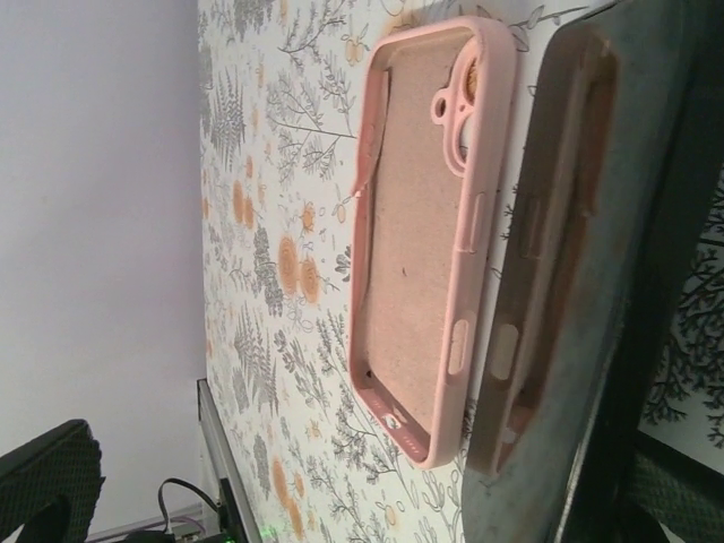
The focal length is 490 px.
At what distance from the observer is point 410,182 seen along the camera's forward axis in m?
0.186

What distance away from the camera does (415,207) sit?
0.184 meters

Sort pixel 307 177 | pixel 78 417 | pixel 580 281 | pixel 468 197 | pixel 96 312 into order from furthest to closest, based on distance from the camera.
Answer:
pixel 78 417
pixel 96 312
pixel 307 177
pixel 468 197
pixel 580 281

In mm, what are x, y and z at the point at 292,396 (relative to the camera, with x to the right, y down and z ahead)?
(-51, 92, 353)

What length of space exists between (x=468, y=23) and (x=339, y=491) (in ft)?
0.819

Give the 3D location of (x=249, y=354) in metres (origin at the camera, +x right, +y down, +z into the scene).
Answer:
(-0.110, 0.081, 0.466)

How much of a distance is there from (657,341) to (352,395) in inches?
7.33

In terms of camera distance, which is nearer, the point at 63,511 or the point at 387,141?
the point at 63,511

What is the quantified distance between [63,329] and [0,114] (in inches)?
11.59

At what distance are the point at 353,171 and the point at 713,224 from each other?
0.525 feet

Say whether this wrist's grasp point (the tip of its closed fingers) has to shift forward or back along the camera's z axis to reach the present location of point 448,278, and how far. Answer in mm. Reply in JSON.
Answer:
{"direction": "forward", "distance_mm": 73}

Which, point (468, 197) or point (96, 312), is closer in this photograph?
point (468, 197)

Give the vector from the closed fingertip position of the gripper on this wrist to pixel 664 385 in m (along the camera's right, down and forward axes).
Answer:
(0.069, -0.010, 0.014)

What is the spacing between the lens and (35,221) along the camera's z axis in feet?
1.980

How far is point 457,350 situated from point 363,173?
89mm

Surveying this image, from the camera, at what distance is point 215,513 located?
2.138 ft

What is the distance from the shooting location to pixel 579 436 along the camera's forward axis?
95 millimetres

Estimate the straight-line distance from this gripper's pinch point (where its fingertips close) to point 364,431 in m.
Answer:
0.160

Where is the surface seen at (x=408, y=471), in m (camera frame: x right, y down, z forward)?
(0.020, 0.087, 0.212)

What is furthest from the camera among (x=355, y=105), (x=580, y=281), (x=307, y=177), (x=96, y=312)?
(x=96, y=312)

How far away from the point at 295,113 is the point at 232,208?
19.8 centimetres

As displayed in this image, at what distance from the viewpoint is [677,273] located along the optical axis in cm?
8.7

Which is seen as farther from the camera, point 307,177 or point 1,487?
point 307,177

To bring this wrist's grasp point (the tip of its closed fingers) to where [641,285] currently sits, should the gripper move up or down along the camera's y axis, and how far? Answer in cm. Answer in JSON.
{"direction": "up", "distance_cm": 3.2}

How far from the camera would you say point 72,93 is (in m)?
0.573

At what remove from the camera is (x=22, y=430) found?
2.271 ft

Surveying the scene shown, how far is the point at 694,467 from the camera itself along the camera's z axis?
7.3 centimetres
